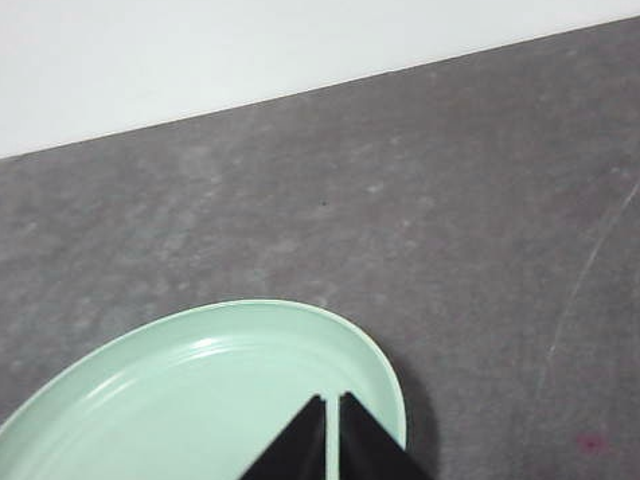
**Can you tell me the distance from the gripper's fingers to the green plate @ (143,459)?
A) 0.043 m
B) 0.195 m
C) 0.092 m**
B

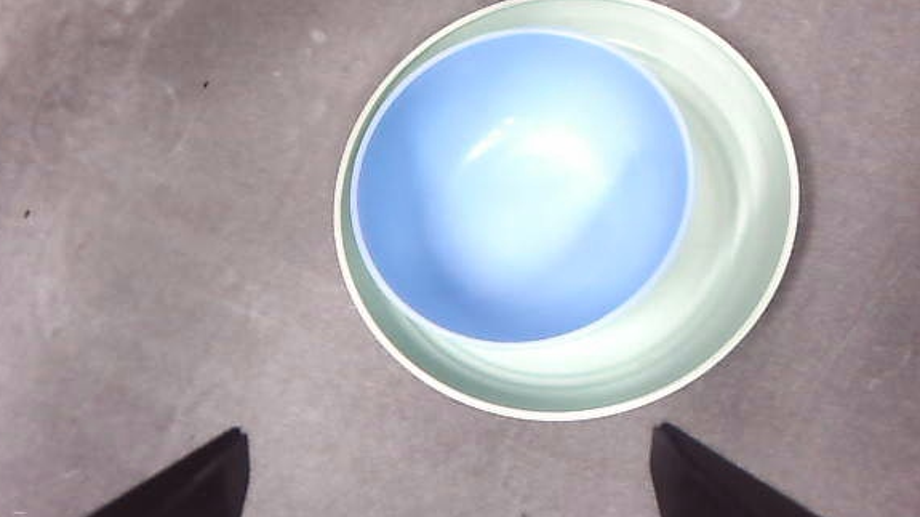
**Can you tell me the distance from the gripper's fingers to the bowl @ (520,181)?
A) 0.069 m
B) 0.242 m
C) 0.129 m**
B

